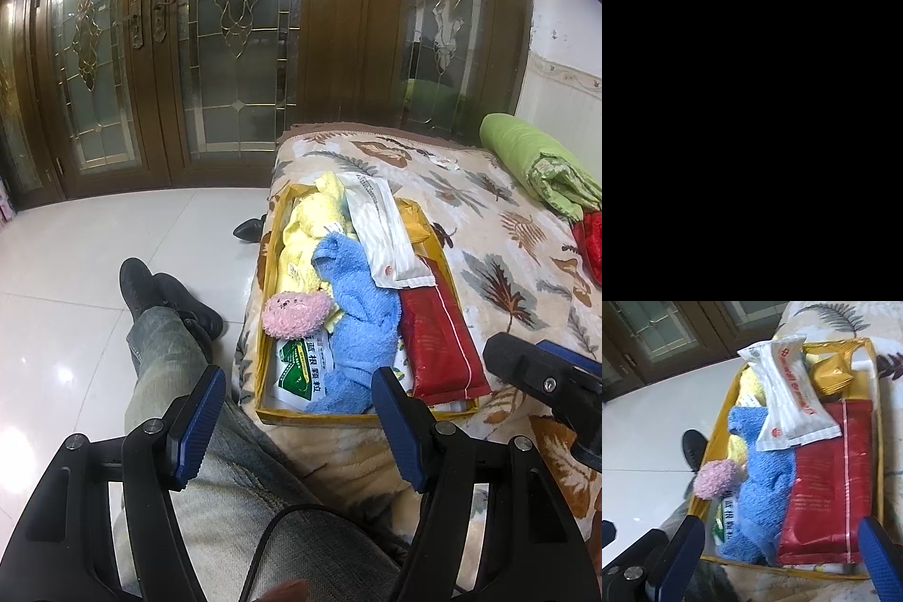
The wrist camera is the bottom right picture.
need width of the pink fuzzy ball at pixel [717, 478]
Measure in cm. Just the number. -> 3.5
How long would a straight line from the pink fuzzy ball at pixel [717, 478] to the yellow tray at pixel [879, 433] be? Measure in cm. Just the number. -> 15.6
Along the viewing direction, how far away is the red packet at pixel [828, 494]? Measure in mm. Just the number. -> 200
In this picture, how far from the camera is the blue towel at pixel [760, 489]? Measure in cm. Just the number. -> 22.5
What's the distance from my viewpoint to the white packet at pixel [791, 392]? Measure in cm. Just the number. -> 22.6
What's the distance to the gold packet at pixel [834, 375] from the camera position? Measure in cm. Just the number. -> 25.5
